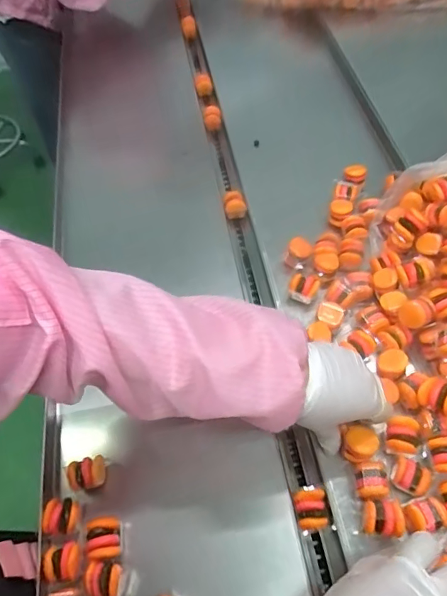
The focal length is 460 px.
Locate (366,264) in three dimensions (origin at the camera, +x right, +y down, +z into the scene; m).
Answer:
(0.177, -0.042, 0.567)

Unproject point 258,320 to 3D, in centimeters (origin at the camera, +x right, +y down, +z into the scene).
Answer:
(2.8, 1.8, 36.7)

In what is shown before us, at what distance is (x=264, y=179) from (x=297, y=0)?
531 mm

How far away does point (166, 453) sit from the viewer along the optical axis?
18.42 inches

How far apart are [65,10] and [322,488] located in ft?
3.04

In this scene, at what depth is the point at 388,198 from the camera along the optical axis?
0.57 m

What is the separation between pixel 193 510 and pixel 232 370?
0.591 feet

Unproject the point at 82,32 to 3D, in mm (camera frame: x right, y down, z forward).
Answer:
(-286, -537, 938)

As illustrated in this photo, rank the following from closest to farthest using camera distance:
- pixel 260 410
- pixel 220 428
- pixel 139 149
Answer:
pixel 260 410 < pixel 220 428 < pixel 139 149

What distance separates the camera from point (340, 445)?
439mm

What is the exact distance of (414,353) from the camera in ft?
1.61

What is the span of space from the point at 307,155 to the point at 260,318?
39.03 inches

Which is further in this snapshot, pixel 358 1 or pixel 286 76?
pixel 286 76

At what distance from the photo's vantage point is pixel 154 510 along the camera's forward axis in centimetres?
43.7

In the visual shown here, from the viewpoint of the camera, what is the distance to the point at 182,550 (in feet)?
1.38

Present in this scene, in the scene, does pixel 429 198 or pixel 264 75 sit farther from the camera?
pixel 264 75

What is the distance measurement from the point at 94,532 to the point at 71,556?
1.00 inches

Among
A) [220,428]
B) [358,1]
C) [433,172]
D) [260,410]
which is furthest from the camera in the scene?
[358,1]

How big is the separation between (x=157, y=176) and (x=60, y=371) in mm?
1144

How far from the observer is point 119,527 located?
1.332 ft

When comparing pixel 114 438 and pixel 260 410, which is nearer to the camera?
pixel 260 410

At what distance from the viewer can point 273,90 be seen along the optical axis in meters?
1.08

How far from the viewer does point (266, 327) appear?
1.184 ft
